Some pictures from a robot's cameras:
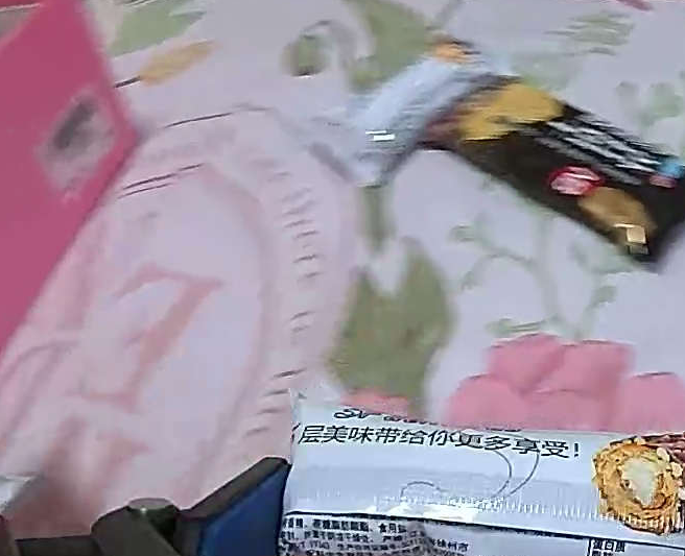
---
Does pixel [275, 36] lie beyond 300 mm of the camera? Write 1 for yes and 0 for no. 1
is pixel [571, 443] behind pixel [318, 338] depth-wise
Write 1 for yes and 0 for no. 0
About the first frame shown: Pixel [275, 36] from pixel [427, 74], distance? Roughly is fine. roughly 145 mm
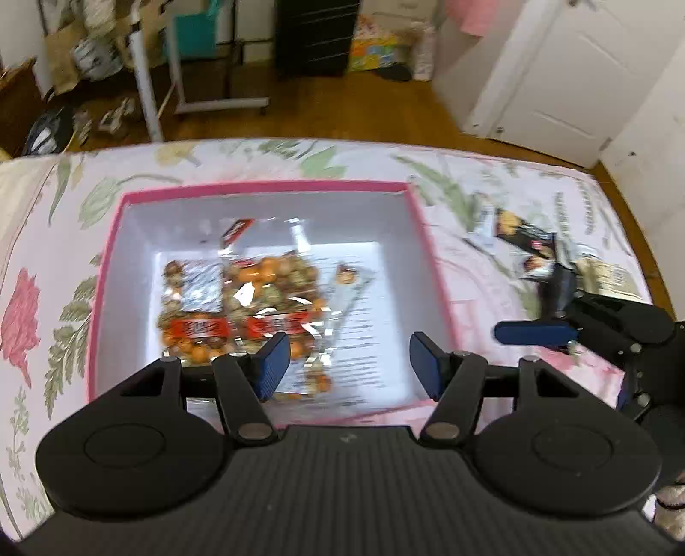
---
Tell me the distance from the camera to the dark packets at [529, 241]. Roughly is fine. roughly 425 mm
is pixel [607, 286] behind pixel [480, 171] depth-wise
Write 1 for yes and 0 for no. 0
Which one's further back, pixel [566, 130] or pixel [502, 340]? pixel [566, 130]
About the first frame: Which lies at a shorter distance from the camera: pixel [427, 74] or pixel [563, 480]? pixel [563, 480]
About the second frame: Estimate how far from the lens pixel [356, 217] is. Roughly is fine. roughly 339 mm
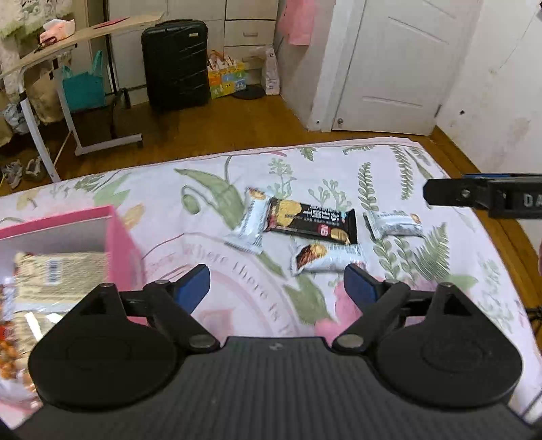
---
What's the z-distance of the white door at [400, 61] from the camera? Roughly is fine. roughly 1067 mm
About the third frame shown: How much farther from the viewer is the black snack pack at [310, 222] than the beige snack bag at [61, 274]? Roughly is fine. roughly 158 mm
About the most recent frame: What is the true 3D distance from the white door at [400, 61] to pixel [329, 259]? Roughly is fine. roughly 1308 mm
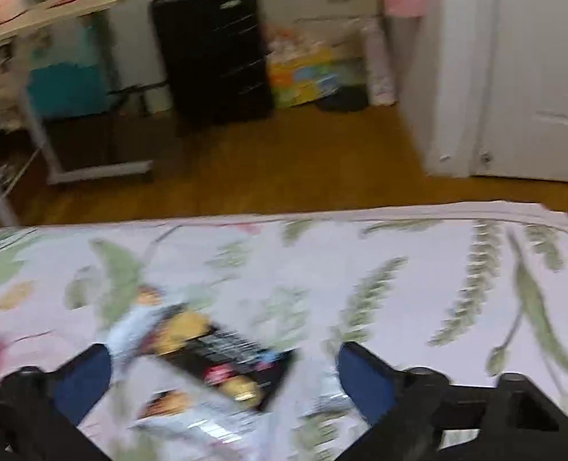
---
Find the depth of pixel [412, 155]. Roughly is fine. roughly 1347 mm
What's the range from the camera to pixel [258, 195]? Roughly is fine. roughly 1250 mm
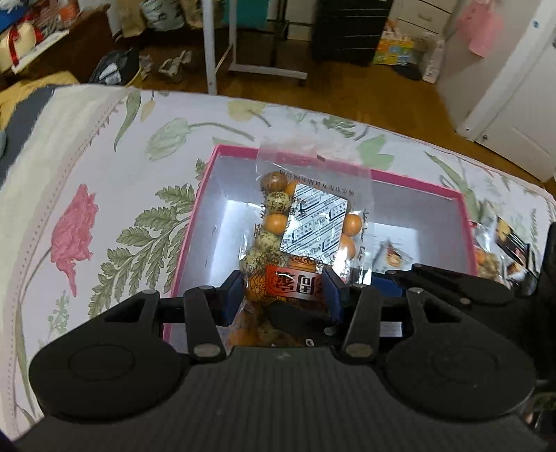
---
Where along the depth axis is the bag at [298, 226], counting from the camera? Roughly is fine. roughly 163 mm
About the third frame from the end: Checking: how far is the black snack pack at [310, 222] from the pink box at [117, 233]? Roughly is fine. roughly 242 mm
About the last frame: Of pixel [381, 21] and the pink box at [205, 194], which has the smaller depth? the pink box at [205, 194]
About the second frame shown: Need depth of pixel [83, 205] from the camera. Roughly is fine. roughly 351 mm
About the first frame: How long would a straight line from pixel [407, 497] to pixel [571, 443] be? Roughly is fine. roughly 30 mm
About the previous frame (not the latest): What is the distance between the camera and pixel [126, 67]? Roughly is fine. roughly 1535 mm
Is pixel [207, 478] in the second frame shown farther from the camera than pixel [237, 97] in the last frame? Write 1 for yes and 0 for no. 0
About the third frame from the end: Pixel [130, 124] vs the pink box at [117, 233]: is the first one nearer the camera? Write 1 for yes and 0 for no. 0
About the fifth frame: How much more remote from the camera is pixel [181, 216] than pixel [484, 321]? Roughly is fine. roughly 221 mm
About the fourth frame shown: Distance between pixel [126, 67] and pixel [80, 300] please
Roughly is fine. roughly 1407 mm
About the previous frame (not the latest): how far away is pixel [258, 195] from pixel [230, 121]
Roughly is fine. roughly 457 mm
